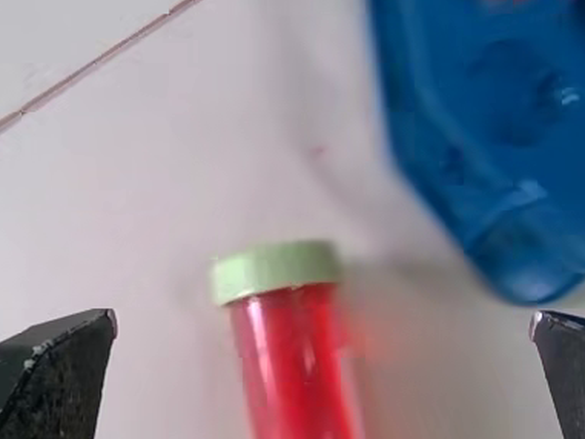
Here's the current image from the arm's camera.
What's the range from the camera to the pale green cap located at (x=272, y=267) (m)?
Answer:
0.16m
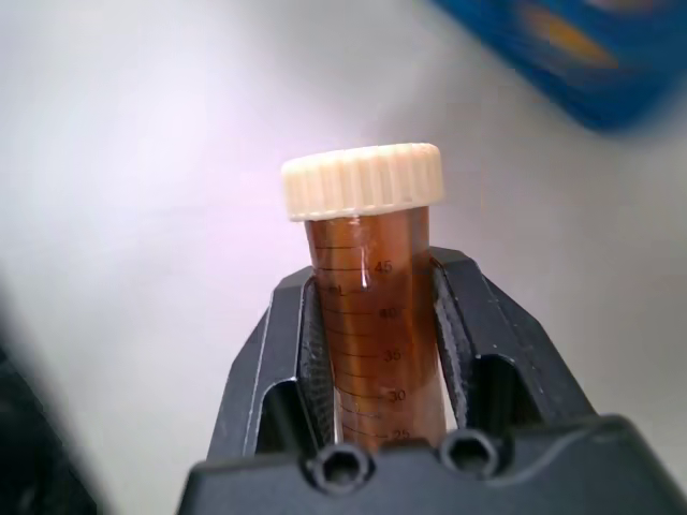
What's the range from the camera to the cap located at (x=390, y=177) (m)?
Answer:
0.08m
